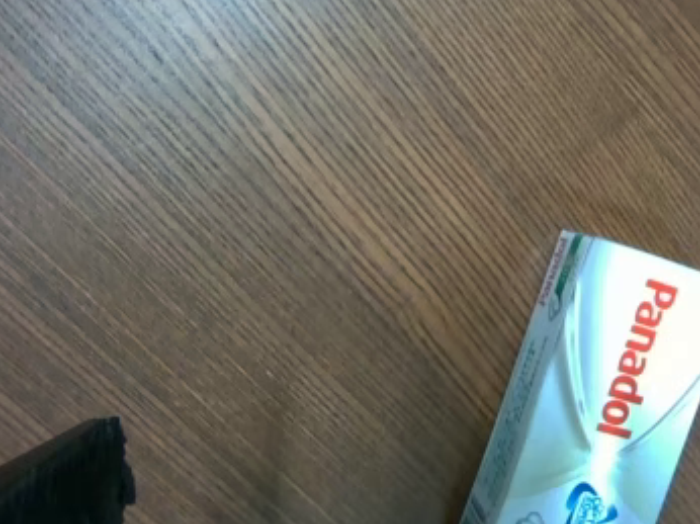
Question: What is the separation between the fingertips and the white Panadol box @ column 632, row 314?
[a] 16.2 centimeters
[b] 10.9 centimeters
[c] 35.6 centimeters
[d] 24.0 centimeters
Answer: b

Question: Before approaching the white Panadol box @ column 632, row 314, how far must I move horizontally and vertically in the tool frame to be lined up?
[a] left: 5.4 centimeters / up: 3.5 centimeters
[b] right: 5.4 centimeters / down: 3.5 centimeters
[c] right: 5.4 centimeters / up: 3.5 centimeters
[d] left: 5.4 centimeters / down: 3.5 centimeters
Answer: b

